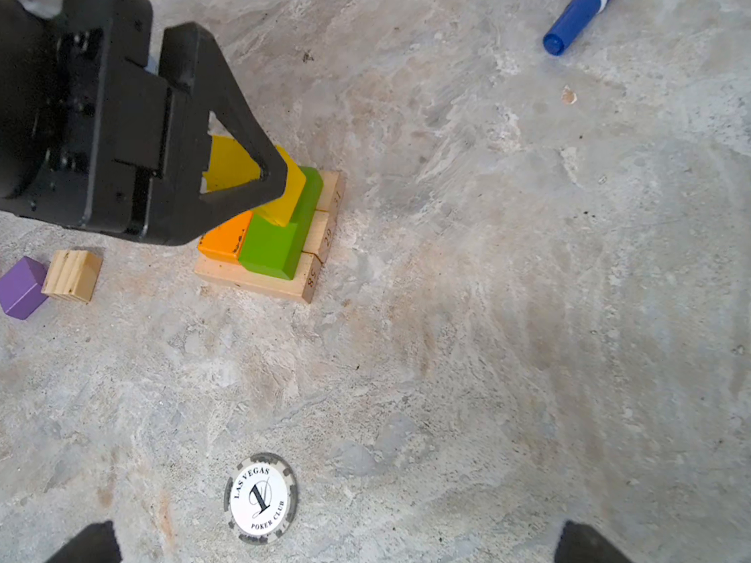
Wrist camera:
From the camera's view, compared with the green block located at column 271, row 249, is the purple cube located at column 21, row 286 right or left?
Left
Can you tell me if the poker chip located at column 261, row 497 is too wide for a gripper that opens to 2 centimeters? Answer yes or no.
Yes
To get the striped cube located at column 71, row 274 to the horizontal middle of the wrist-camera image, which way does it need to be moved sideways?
Right
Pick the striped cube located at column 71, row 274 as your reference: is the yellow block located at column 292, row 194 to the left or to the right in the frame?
Right
